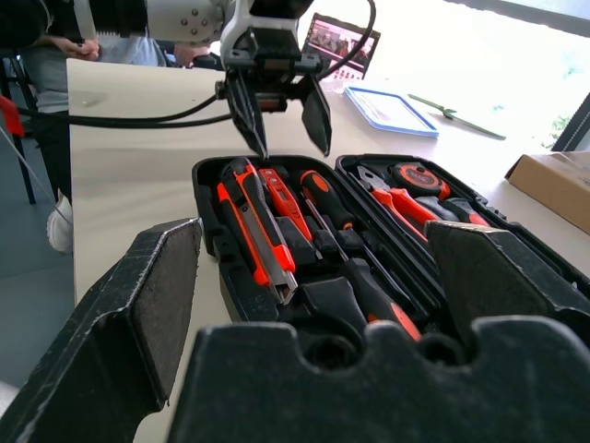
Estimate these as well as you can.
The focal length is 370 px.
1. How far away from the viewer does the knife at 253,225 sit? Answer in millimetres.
In this image, the depth of the knife at 253,225 is roughly 263mm.
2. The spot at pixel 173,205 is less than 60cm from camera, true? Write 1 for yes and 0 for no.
1
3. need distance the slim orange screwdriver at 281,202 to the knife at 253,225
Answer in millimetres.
The real-world distance between the slim orange screwdriver at 281,202 and the knife at 253,225 is approximately 42mm.
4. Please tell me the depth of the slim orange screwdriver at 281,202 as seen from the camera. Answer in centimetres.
The slim orange screwdriver at 281,202 is at a depth of 29.6cm.
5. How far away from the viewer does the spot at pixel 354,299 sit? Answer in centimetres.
The spot at pixel 354,299 sits 23.0cm from the camera.
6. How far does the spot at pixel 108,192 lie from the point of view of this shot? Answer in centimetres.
Measured from the camera, the spot at pixel 108,192 is 29.7cm away.
